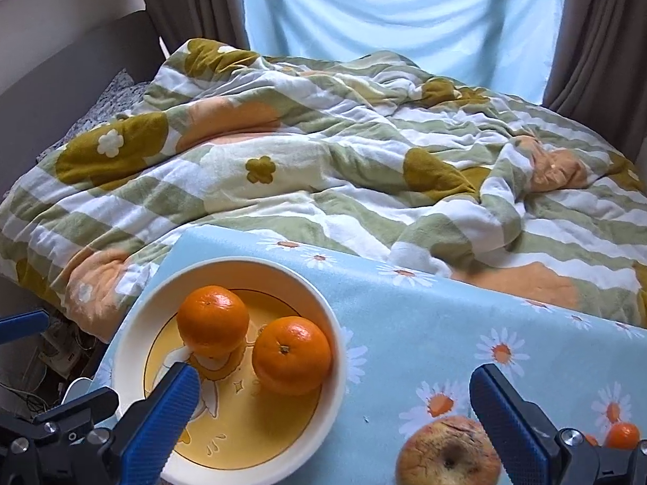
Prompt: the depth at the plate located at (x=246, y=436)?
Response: 22.6 centimeters

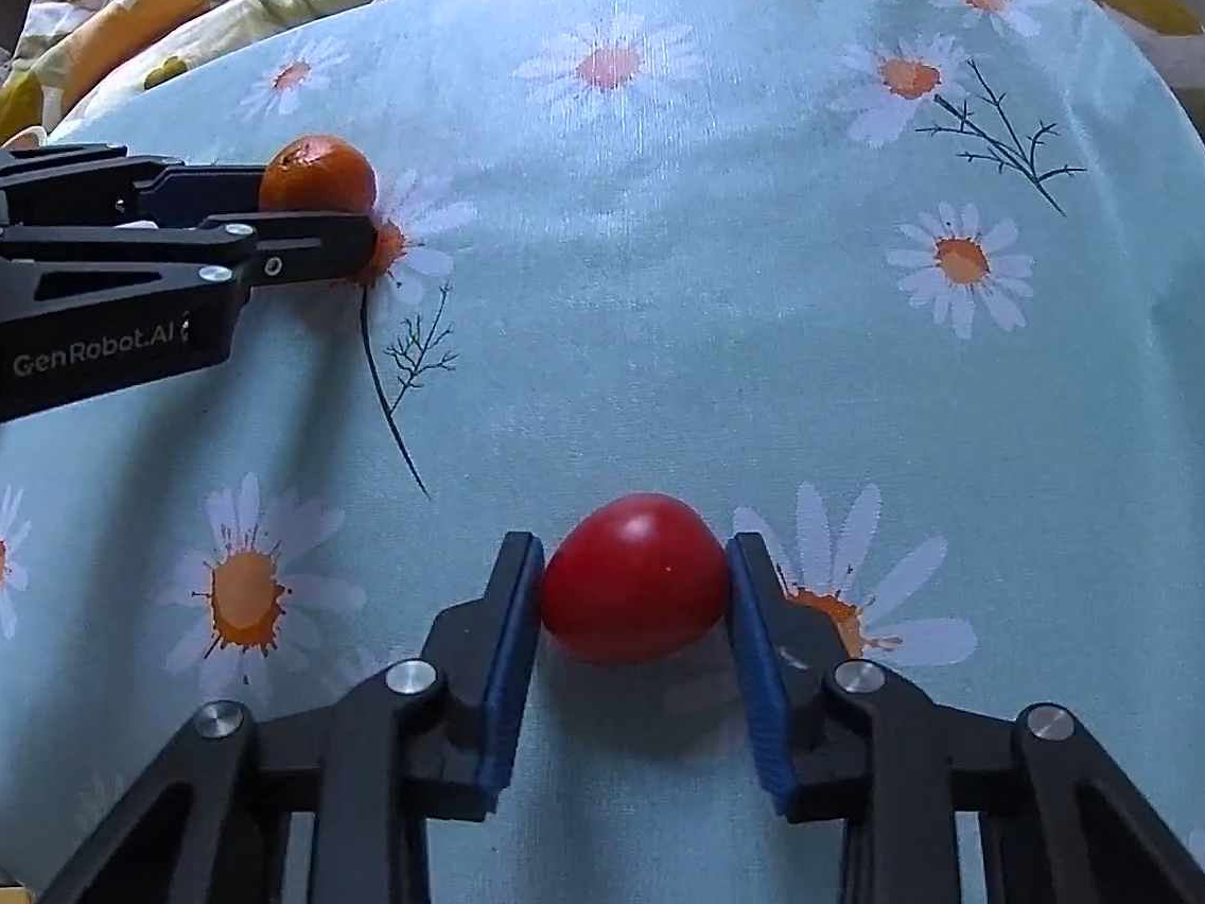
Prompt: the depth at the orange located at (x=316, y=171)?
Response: 15.8 centimeters

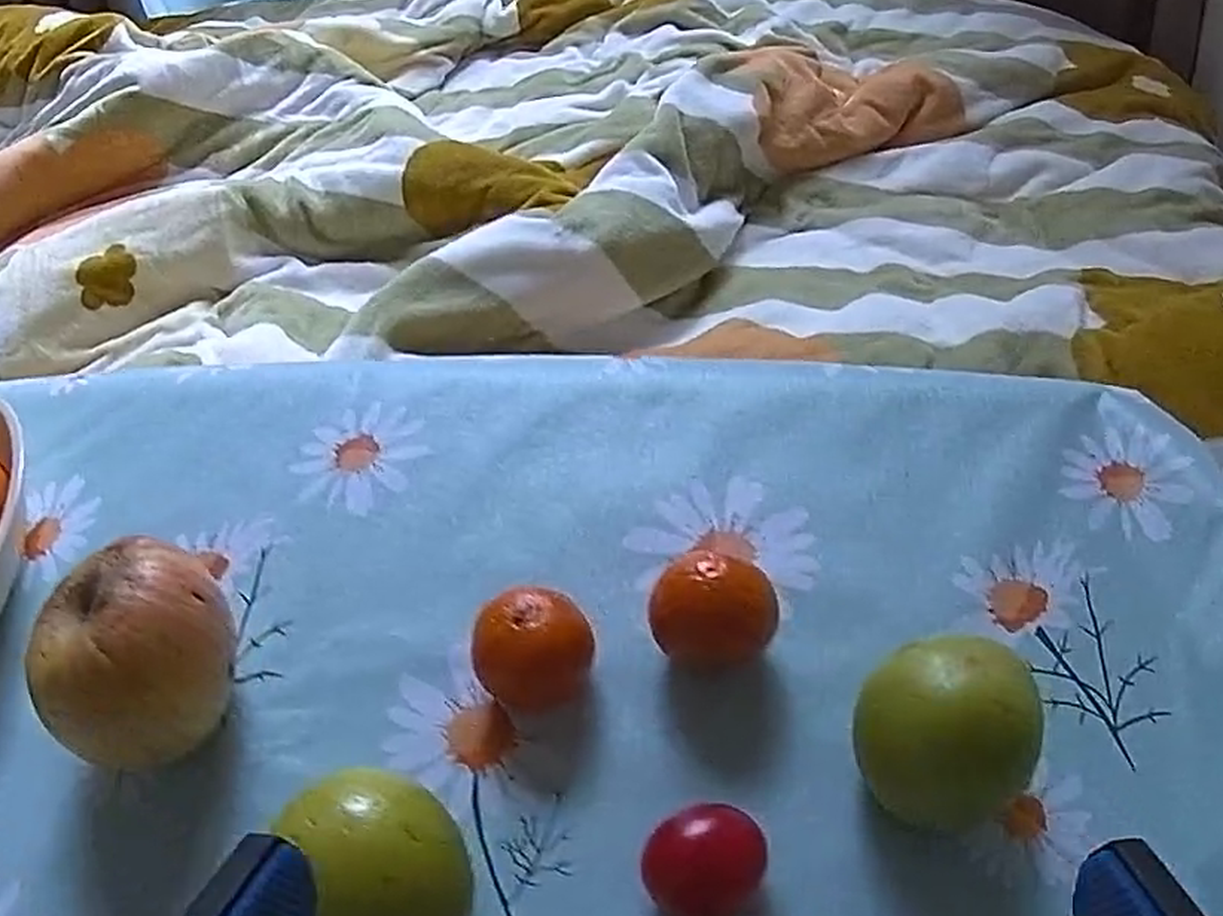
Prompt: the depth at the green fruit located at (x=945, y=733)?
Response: 22.2 centimeters

